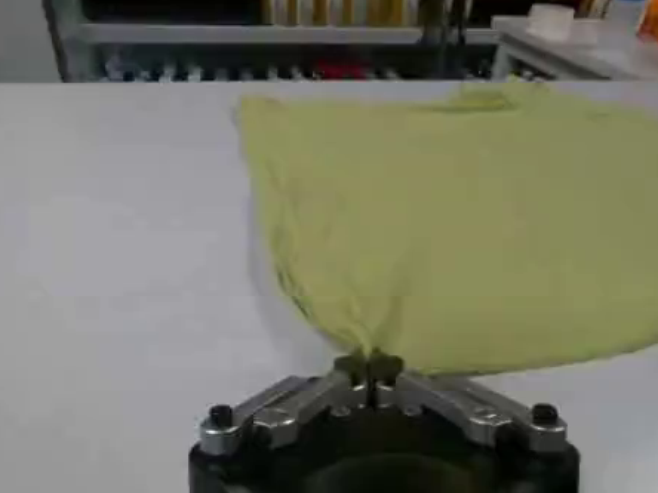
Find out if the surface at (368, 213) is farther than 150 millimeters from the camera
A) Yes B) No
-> A) Yes
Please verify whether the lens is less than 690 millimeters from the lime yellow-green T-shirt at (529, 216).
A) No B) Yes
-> B) Yes
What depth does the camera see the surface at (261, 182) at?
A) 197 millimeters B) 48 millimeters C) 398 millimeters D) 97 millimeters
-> C) 398 millimeters
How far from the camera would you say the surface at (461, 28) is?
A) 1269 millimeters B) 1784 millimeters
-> A) 1269 millimeters
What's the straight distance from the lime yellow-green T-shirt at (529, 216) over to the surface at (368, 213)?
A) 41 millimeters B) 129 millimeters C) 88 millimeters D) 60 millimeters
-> B) 129 millimeters
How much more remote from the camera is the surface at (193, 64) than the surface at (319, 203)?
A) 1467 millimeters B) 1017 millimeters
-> B) 1017 millimeters
